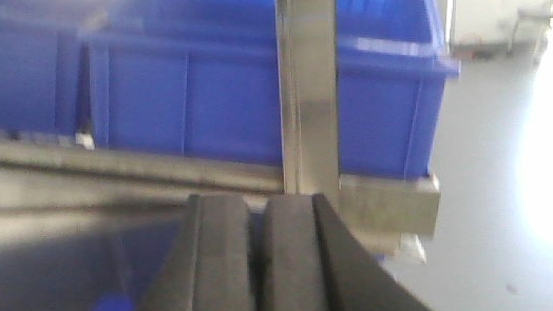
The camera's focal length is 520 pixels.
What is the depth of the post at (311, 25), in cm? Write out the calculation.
True size ≈ 6.2 cm
Endpoints: (277, 26), (335, 25)
Apparent size = √((335 − 277)² + (26 − 25)²) = 58 px
Depth = focal length × true size / apparent size = 520 × 6.2 / 58 = 55.6 cm
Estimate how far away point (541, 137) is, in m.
2.776
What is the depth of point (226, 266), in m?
0.091
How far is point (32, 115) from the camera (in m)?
0.734
